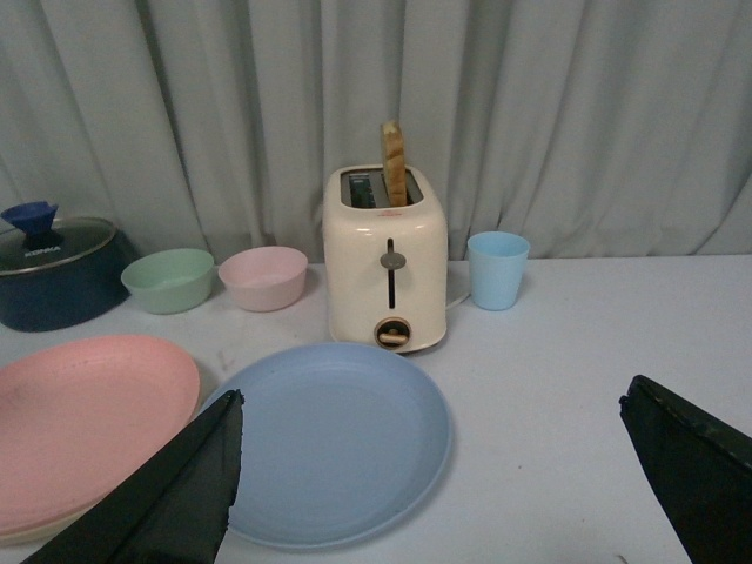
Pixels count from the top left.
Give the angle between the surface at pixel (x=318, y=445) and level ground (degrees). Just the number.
1
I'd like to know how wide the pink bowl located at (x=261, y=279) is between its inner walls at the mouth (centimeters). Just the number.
11.8
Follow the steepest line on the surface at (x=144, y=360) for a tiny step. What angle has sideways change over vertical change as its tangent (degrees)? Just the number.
58
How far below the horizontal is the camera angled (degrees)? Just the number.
28
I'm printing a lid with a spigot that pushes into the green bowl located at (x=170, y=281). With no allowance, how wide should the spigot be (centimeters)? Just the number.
11.8
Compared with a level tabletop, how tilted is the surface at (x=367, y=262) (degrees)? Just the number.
89
